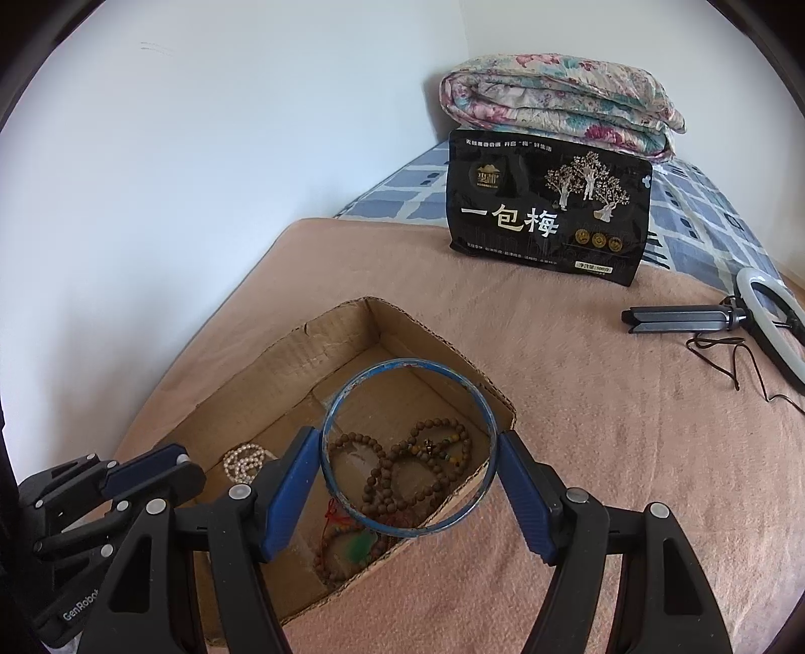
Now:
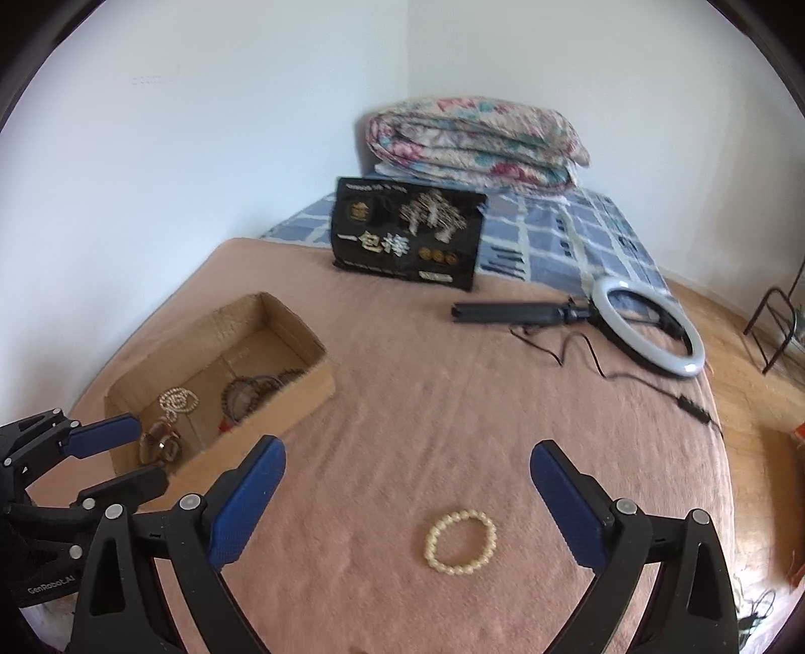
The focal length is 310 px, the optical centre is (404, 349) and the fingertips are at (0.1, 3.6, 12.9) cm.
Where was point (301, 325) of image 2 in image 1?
[453, 355]
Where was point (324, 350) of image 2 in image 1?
[509, 406]
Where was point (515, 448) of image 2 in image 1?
[709, 508]
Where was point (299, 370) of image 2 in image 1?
[444, 423]
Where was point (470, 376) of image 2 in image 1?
[661, 411]
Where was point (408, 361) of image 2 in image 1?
[590, 395]
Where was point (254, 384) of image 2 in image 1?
[376, 448]
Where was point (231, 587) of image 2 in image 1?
out of view
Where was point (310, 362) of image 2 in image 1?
[472, 415]
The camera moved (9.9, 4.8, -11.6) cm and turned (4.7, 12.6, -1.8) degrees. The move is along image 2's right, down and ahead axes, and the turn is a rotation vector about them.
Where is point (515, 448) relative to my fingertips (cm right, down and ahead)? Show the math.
Match in image 1: (709, 508)
Lens distortion: too large to triangulate
Depth by eye ~ 28.5 cm
Right of the camera ~ 11.1 cm
Down from the camera ~ 9.9 cm
From the fingertips = (right, down, depth) - fingertips = (11.1, 9.9, 28.5) - (0.1, 3.6, 12.9) = (11.0, 6.3, 15.6) cm
Would the fingertips close on that exact spot? no
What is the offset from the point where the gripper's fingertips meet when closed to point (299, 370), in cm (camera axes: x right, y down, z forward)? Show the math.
Match in image 1: (444, 423)
Lens distortion: small
Corrected for the turn = (444, 423) rotated by (-4.7, -12.6, 1.8) degrees = (373, 450)
Disparity in y = 450 - 370 = 80 px
Pixels from centre = 450 - 349 = 101 px
Depth = (focal length * move down - pixels from centre * move ahead) / disparity = (310 * 4.8 - 101 * (-11.6)) / 80 = (1488 - (-1171.6)) / 80 = 2659.6 / 80 = 33.2 cm
Right of the camera ~ -11.8 cm
Down from the camera ~ 2.4 cm
From the fingertips = (right, down, depth) - fingertips = (-11.8, 2.4, 33.2) - (0.1, 3.6, 12.9) = (-11.9, -1.2, 20.3) cm
Would the fingertips close on that exact spot? no
